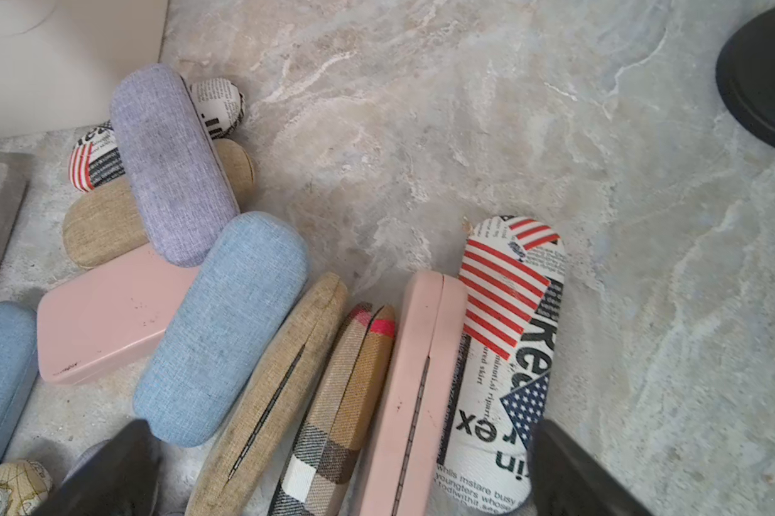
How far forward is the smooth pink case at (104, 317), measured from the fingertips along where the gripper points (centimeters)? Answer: 17.8 centimeters forward.
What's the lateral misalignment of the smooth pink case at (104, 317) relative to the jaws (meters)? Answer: Maybe 0.171 meters left.
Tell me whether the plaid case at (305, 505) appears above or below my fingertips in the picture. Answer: The plaid case at (305, 505) appears below the fingertips in the picture.
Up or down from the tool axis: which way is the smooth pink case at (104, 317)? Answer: Shift down.
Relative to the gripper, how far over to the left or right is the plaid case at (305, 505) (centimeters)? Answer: About 1.6 centimeters left, I think.
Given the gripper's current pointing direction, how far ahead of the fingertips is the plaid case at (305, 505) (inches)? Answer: Approximately 2.6 inches.
